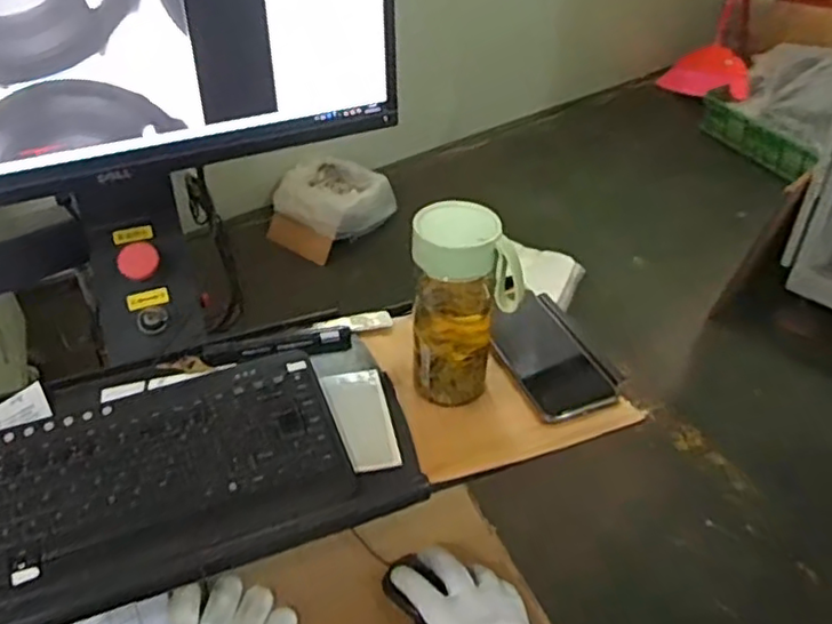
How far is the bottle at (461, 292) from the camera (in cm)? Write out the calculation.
Opposite edges: (465, 201), (469, 404)
Real size ≈ 17.6 cm
Size in the image = sqrt((469 - 465)^2 + (404 - 201)^2) = 203 px
Focal length ≈ 700 px
Distance from the camera = focal length * real size / size in the image = 700 * 17.6 / 203 = 60.7 cm
